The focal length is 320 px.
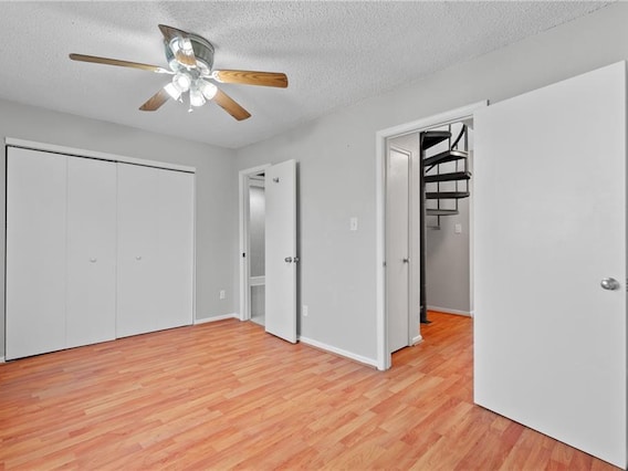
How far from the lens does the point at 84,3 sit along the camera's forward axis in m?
1.69

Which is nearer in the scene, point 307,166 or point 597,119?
point 597,119

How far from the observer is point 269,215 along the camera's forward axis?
3.83 meters

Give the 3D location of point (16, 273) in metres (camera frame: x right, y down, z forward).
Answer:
(-2.80, 0.36, 2.94)

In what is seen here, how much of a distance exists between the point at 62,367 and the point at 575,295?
3.87m

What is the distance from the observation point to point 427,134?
3792 millimetres

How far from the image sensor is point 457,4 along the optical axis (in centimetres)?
174

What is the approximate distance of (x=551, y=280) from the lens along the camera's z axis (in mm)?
1827

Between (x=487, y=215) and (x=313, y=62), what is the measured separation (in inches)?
63.6

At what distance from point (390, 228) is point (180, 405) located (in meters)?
2.24

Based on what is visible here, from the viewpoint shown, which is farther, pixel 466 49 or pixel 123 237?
pixel 123 237

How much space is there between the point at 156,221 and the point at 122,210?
387 millimetres

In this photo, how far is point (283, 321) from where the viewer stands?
3.57m

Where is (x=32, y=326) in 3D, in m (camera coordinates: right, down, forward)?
(-2.71, 0.88, 3.01)

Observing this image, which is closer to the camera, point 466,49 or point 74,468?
point 74,468

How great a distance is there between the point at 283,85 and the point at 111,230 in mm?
2683

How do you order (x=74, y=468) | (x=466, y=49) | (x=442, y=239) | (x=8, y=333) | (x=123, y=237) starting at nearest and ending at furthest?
(x=74, y=468)
(x=466, y=49)
(x=8, y=333)
(x=123, y=237)
(x=442, y=239)

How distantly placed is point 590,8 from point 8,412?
169 inches

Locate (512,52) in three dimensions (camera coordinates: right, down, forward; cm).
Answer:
(129, -120, 209)

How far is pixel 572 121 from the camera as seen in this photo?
1742mm

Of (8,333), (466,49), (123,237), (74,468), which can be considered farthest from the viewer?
(123,237)

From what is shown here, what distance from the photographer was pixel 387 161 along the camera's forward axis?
2812 mm

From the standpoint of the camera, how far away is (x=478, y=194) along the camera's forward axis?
218cm
